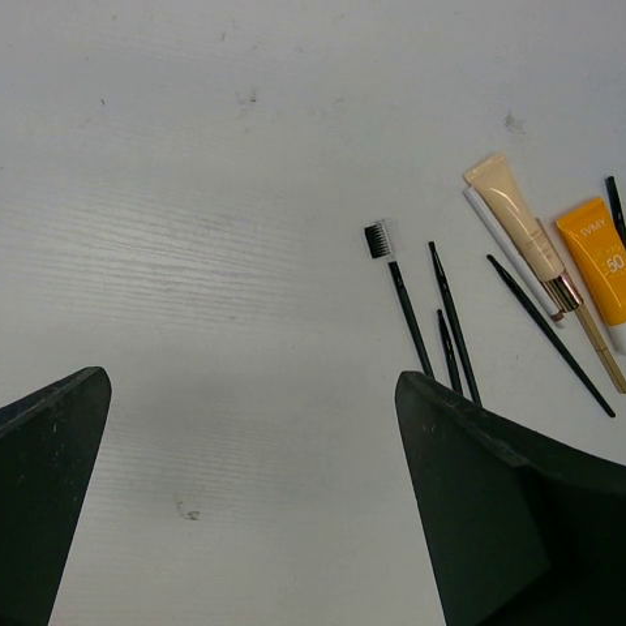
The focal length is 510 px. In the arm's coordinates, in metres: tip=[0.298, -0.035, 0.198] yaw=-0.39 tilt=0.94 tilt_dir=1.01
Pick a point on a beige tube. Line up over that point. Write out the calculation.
Beige tube: pixel (524, 235)
Spot straight below the gripper: (202, 356)
Offset right in the picture ≈ 0.224 m
Offset up in the picture ≈ 0.084 m
Picture right, in the arm's axes = (cos(yaw), sin(yaw)) = (cos(-0.39), sin(-0.39)) = (0.925, -0.380)
Picture up, in the arm's axes = (-sin(yaw), cos(yaw)) = (0.380, 0.925)
Move = offset right × picture right + offset up × picture up = 0.224 × (0.925, -0.380) + 0.084 × (0.380, 0.925) = (0.239, -0.007) m
Target = tip + move = (0.298, -0.035) + (0.239, -0.007) = (0.537, -0.042) m
Distance to move = √(0.239² + (-0.007)²) = 0.239 m
Lined up already (within 0.02 m)? 0.239 ≥ 0.02, so no
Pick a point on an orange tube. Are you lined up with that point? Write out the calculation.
Orange tube: pixel (605, 268)
Spot straight below the gripper: (202, 356)
Offset right in the picture ≈ 0.288 m
Offset up in the picture ≈ 0.063 m
Picture right, in the arm's axes = (cos(yaw), sin(yaw)) = (cos(-0.39), sin(-0.39)) = (0.925, -0.380)
Picture up, in the arm's axes = (-sin(yaw), cos(yaw)) = (0.380, 0.925)
Move = offset right × picture right + offset up × picture up = 0.288 × (0.925, -0.380) + 0.063 × (0.380, 0.925) = (0.290, -0.051) m
Target = tip + move = (0.298, -0.035) + (0.290, -0.051) = (0.588, -0.086) m
Distance to move = √(0.290² + (-0.051)²) = 0.294 m
Lined up (within 0.02 m)? 0.294 ≥ 0.02, so no
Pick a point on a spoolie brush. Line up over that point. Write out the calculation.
Spoolie brush: pixel (404, 300)
Spot straight below the gripper: (202, 356)
Offset right in the picture ≈ 0.138 m
Offset up in the picture ≈ 0.038 m
Picture right, in the arm's axes = (cos(yaw), sin(yaw)) = (cos(-0.39), sin(-0.39)) = (0.925, -0.380)
Picture up, in the arm's axes = (-sin(yaw), cos(yaw)) = (0.380, 0.925)
Move = offset right × picture right + offset up × picture up = 0.138 × (0.925, -0.380) + 0.038 × (0.380, 0.925) = (0.142, -0.017) m
Target = tip + move = (0.298, -0.035) + (0.142, -0.017) = (0.440, -0.052) m
Distance to move = √(0.142² + (-0.017)²) = 0.143 m
Lined up already (within 0.02 m)? 0.143 ≥ 0.02, so no
